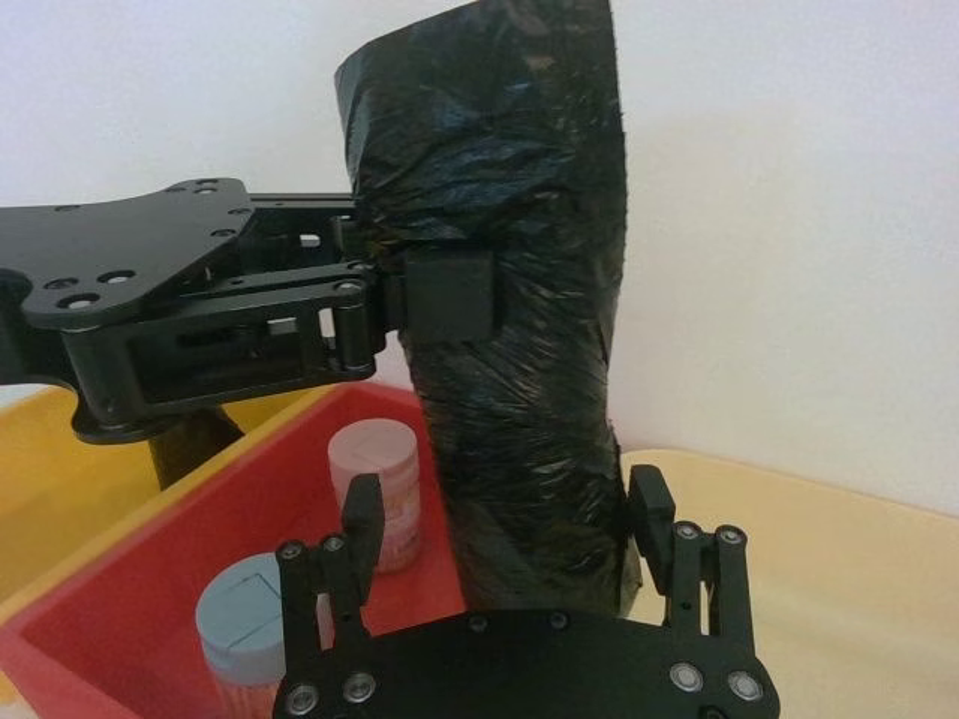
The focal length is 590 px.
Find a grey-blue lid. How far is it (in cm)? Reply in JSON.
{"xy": [237, 607], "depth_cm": 23.3}
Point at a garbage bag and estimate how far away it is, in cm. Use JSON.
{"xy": [481, 111], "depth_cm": 10.6}
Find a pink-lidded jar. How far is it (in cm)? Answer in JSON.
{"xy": [367, 445], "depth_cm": 33.3}
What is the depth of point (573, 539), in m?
0.14
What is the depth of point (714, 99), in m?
0.26
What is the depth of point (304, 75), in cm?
35.5
